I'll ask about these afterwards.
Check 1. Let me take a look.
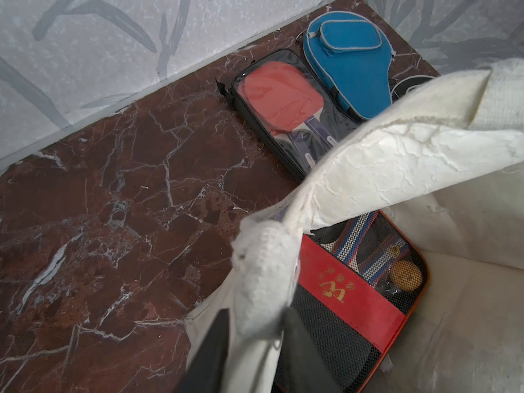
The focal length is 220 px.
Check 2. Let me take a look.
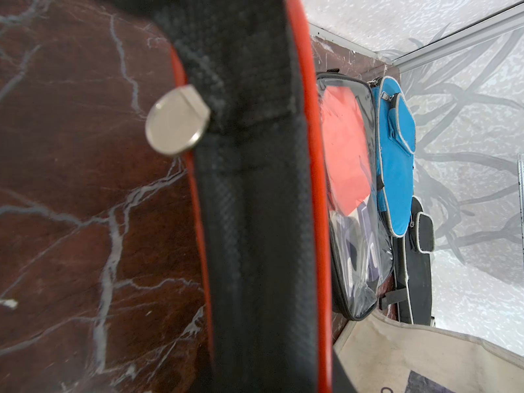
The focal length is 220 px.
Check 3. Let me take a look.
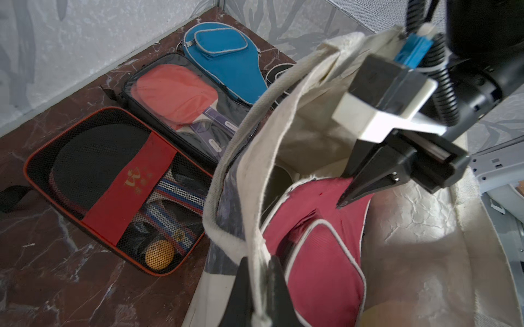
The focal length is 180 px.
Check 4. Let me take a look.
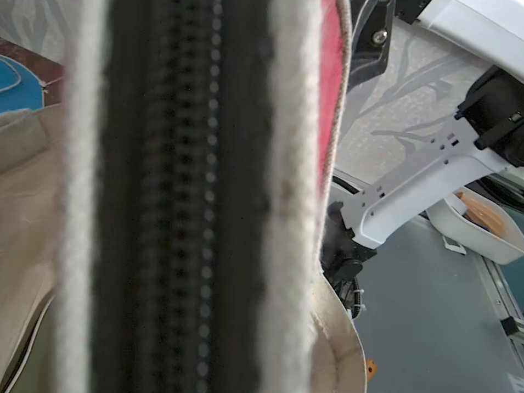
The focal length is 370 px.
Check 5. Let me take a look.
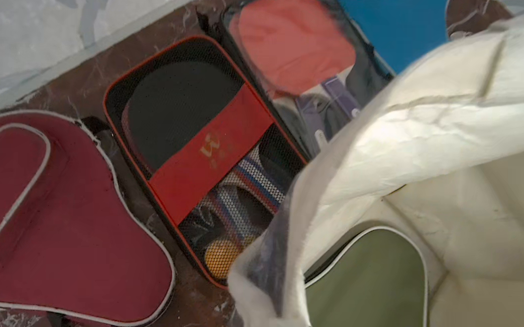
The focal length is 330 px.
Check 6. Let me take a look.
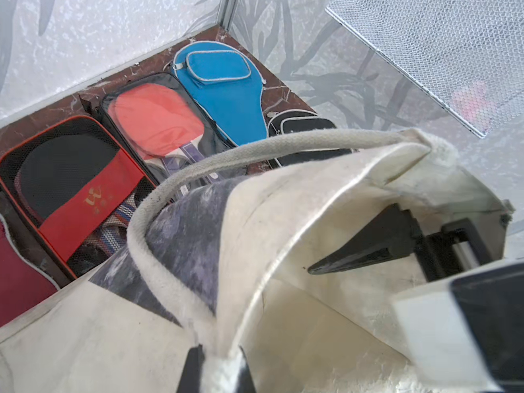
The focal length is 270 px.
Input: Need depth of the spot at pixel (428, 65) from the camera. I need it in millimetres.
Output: ~555 mm
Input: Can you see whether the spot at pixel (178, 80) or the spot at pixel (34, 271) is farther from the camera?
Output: The spot at pixel (178, 80)
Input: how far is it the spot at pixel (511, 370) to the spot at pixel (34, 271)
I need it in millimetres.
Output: ~407 mm
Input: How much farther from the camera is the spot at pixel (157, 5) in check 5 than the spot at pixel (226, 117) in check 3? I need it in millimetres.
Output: 90 mm
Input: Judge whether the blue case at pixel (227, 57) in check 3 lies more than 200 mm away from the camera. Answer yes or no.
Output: Yes
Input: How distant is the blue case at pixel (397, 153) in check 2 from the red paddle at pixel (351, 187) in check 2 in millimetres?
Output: ~189 mm
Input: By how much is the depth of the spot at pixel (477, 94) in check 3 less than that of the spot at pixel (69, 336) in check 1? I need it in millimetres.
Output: 152 mm
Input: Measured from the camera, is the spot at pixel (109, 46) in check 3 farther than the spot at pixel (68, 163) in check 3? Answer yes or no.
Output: Yes
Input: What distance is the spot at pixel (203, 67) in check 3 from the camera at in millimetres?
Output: ~459 mm
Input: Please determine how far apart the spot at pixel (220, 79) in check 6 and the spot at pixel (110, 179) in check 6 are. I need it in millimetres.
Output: ~309 mm
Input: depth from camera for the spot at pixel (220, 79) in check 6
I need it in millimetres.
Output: ~565 mm
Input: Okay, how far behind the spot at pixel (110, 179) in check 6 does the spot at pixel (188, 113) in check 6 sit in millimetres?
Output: ~131 mm
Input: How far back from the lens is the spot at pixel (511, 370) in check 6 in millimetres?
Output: ~86 mm
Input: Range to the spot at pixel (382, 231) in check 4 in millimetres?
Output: ~548 mm
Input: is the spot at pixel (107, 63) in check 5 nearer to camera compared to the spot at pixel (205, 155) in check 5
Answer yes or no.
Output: No
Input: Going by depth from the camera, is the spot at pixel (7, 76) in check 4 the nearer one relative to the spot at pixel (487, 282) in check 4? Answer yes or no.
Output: Yes
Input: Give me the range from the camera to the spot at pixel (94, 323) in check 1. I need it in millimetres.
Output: ~311 mm
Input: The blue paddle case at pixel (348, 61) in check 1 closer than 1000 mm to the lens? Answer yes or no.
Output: Yes
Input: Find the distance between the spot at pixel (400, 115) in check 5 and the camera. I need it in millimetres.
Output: ~144 mm
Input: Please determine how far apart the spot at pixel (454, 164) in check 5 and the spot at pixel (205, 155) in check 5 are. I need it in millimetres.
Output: ~260 mm
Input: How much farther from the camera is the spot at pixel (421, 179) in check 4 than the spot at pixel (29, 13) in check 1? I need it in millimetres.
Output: 226 mm
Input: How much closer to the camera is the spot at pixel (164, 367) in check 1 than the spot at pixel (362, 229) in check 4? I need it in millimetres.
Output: 239 mm
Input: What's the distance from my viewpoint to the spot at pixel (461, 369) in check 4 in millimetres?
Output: ~735 mm
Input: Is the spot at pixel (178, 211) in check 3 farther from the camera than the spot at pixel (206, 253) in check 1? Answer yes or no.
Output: No
